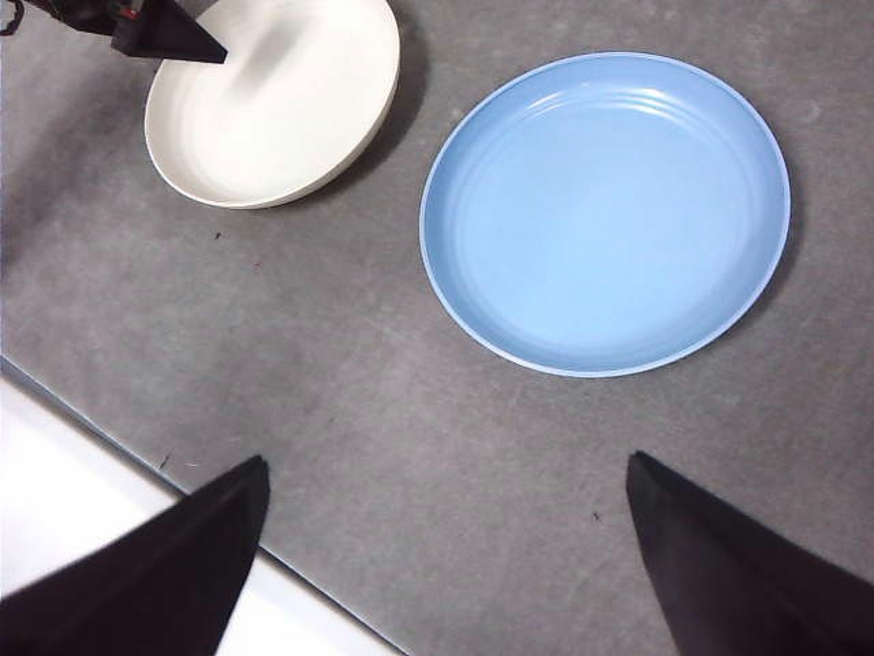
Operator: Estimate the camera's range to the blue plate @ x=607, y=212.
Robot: Estimated at 36.5 cm.
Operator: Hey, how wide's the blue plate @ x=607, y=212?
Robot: The blue plate @ x=607, y=212: about 20.0 cm.
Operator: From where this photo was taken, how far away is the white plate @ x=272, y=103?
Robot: The camera is 45.6 cm from the white plate @ x=272, y=103.
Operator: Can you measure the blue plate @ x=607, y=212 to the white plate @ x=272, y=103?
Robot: It comes to 26.0 cm.
